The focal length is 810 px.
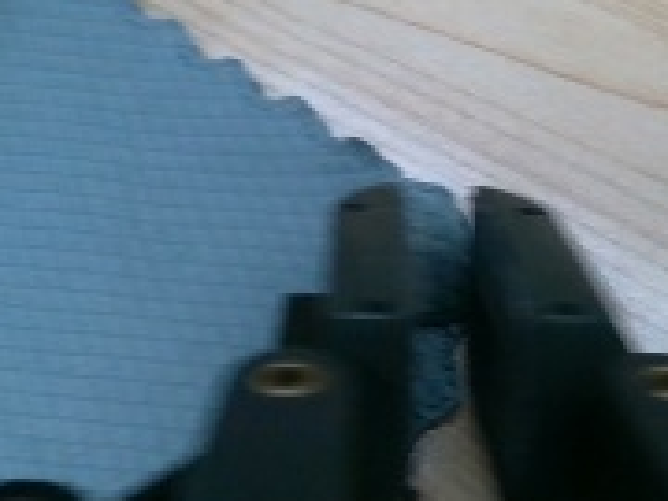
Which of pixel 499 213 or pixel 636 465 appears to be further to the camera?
pixel 499 213

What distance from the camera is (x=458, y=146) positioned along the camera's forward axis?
0.411ft

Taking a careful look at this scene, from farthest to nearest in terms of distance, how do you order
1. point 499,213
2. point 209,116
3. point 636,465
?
1. point 209,116
2. point 499,213
3. point 636,465

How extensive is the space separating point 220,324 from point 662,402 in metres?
0.053

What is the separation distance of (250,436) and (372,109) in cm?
7.7

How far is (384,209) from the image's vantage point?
0.090 m

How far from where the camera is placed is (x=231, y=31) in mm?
138

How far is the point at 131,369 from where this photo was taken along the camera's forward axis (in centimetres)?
9.8

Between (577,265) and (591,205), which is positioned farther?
(591,205)

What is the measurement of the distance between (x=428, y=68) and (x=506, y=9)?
0.72 inches

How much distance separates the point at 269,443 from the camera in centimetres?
6.2

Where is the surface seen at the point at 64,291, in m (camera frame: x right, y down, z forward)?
(-0.033, 0.005, 0.102)

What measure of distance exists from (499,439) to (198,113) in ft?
0.204

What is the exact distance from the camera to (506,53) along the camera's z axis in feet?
0.432

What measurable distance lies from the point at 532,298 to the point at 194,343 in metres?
0.043

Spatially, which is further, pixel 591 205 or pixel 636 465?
pixel 591 205

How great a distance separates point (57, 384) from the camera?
0.321 ft

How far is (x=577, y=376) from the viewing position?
7.2 cm

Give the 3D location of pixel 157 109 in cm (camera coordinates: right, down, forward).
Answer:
(-2.5, -2.0, 11.4)

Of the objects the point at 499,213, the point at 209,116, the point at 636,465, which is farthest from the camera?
the point at 209,116

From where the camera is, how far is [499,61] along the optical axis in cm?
13.1

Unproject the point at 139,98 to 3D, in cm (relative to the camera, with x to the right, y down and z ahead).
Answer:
(-2.8, -2.2, 11.6)
